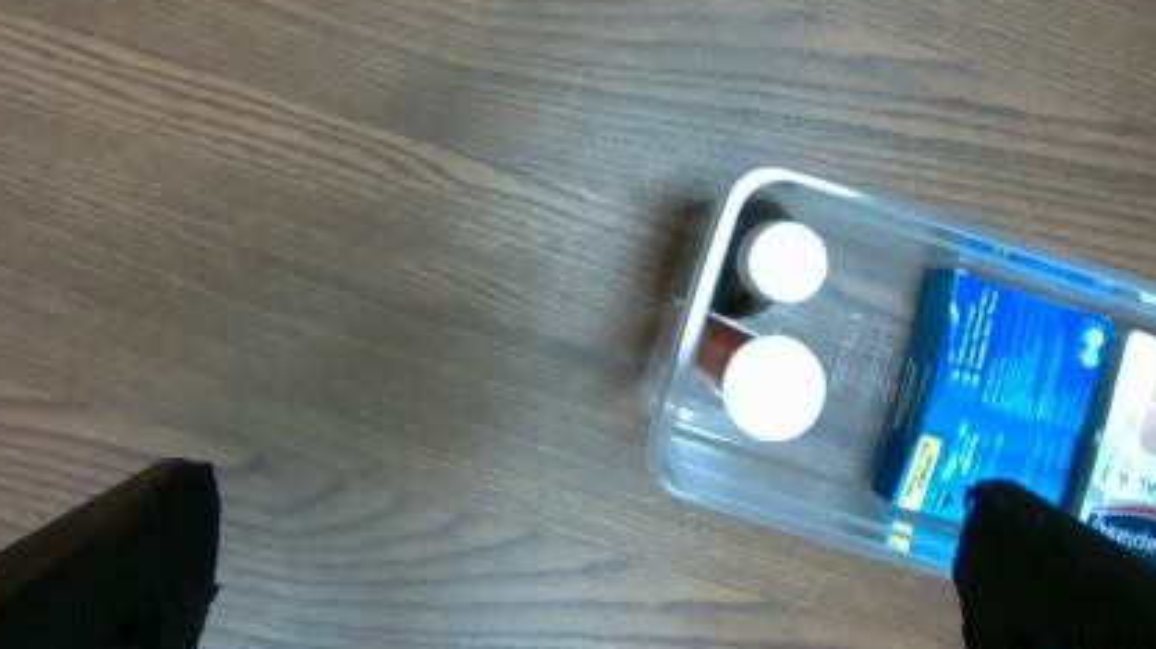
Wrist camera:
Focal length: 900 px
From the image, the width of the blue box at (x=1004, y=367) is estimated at 85 mm.
